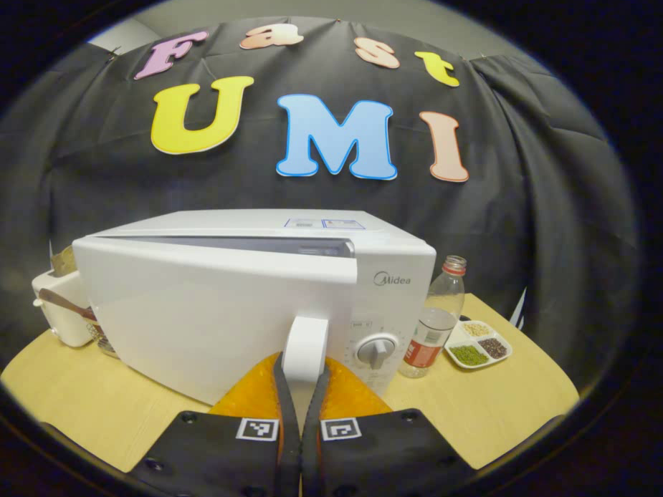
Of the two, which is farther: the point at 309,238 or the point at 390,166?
the point at 390,166

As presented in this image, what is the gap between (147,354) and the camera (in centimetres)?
16.3

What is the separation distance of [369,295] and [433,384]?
0.979 feet

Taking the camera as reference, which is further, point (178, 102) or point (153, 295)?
point (178, 102)

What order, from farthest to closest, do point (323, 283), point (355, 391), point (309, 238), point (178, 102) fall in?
point (178, 102)
point (309, 238)
point (323, 283)
point (355, 391)

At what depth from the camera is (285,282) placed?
12.9 cm

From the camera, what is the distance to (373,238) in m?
0.22

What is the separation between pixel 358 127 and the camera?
0.61 meters

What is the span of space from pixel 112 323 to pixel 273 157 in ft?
1.99

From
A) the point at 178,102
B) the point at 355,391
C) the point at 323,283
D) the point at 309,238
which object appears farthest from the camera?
the point at 178,102

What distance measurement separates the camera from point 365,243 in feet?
0.66

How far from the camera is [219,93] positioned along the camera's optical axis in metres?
0.51

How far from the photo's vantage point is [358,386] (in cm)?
9.7

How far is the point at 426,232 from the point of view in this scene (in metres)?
0.71

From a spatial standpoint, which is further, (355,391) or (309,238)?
(309,238)

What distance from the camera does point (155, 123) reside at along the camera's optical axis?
464mm

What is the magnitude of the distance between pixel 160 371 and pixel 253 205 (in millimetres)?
559

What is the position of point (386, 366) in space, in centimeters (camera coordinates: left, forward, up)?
(-7.3, 24.1, -16.3)

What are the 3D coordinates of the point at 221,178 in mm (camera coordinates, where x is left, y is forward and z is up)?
(319, 587, 239)

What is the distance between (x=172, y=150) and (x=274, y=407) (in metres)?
0.77

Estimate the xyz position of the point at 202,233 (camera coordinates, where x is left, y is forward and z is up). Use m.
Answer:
(0.127, 0.199, 0.017)

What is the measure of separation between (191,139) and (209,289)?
664 mm

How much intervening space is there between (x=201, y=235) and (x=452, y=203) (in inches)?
30.25
